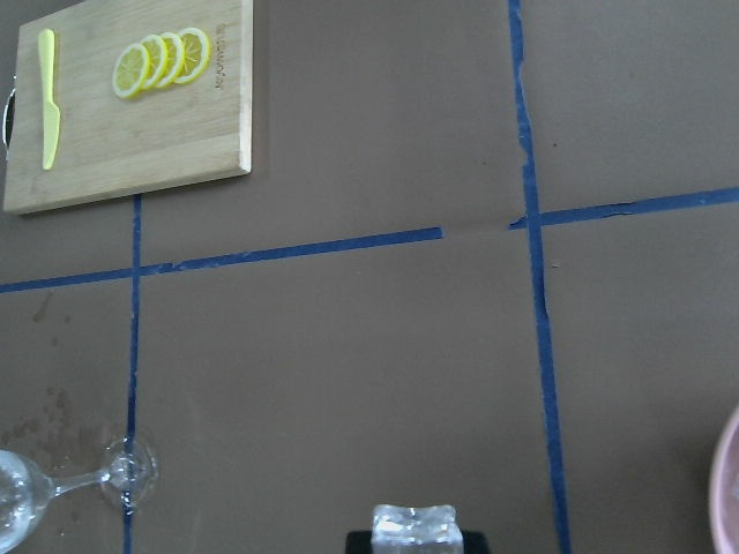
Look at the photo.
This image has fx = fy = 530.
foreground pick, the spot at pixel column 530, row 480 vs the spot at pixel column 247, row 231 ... the spot at pixel column 530, row 480
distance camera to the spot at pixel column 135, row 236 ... 561 millimetres
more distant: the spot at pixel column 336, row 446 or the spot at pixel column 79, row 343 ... the spot at pixel column 79, row 343
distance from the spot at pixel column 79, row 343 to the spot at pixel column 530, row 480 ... 471 millimetres
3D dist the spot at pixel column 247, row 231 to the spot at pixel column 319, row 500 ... 250 millimetres
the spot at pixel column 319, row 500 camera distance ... 445 millimetres
